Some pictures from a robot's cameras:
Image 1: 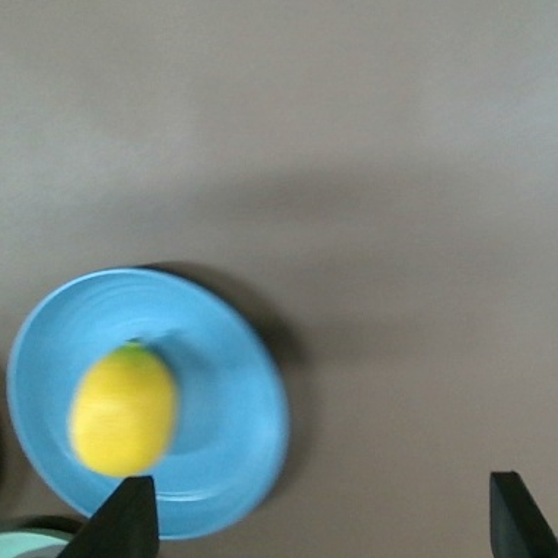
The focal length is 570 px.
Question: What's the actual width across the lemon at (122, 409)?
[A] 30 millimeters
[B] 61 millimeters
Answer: [B]

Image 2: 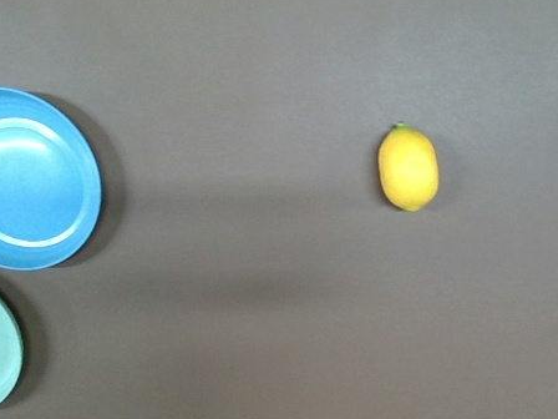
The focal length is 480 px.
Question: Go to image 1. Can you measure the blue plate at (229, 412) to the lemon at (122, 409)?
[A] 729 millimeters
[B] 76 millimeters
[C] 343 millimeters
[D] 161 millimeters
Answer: [B]

